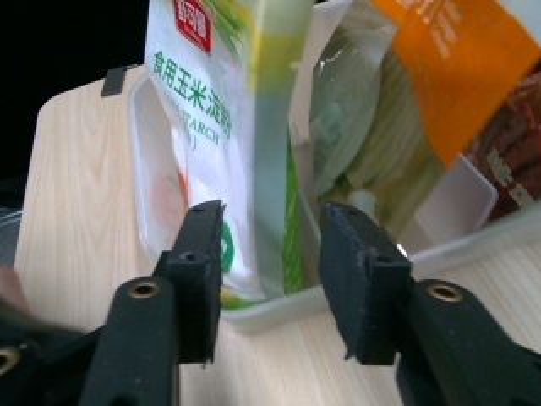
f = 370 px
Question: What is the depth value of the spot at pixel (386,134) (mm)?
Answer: 149 millimetres

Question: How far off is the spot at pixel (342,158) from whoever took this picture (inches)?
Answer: 6.8 inches

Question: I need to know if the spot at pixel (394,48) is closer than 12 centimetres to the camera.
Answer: no

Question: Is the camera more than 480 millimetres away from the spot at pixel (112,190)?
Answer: no

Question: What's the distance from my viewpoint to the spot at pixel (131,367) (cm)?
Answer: 5.0 centimetres

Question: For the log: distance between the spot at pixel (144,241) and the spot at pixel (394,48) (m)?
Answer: 0.128 metres

